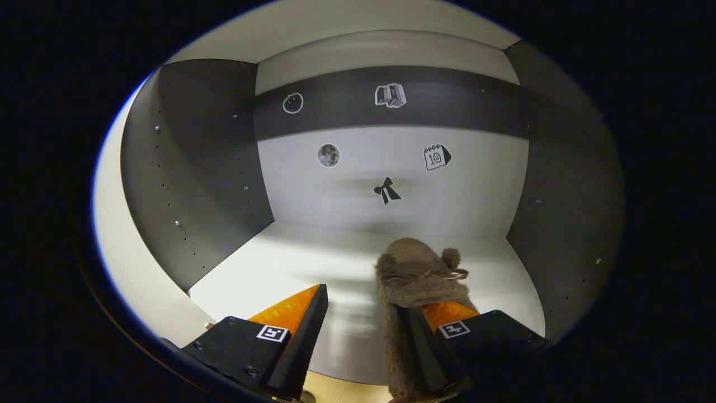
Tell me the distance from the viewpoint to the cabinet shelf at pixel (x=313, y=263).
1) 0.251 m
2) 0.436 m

1

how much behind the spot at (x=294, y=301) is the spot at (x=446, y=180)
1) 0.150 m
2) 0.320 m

1

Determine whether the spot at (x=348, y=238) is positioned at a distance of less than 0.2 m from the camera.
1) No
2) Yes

1

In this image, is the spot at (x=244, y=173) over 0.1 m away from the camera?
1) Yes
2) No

1

